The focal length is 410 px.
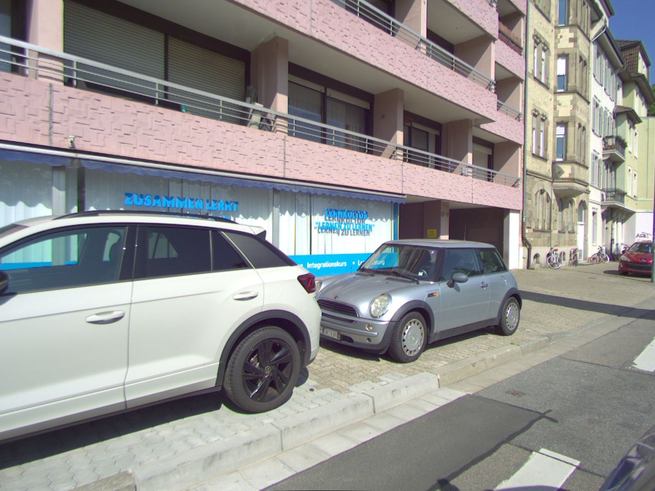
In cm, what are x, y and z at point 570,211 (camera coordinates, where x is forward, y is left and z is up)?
(2273, -1347, 184)

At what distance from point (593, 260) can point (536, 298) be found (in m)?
19.4

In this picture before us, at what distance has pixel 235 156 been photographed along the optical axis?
809 cm

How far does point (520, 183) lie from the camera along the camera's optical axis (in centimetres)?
1795

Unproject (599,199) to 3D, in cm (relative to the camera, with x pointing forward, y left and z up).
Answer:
(2734, -1814, 297)

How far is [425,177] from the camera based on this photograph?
12738 millimetres

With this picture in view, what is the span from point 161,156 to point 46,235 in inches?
199

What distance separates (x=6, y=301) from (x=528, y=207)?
19550 mm

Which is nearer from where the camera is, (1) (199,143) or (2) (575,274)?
(1) (199,143)

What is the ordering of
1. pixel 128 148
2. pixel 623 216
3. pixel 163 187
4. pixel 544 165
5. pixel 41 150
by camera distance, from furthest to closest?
pixel 623 216 > pixel 544 165 > pixel 163 187 > pixel 128 148 > pixel 41 150

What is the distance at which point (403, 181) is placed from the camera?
39.1ft

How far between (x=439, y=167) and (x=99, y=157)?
40.4 ft

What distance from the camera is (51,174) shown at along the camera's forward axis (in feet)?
35.0

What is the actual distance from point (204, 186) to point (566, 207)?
2138 centimetres

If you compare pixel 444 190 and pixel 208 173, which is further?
pixel 444 190

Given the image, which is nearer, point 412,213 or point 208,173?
point 208,173

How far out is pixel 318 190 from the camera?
944cm

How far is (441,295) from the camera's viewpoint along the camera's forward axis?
5.07 m

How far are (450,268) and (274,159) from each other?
4.47 meters

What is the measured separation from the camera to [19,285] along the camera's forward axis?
7.73ft

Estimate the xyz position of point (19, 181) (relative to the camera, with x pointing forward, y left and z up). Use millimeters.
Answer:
(6009, 4604, 926)

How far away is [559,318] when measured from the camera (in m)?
8.15

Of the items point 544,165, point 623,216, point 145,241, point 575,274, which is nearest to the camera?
point 145,241
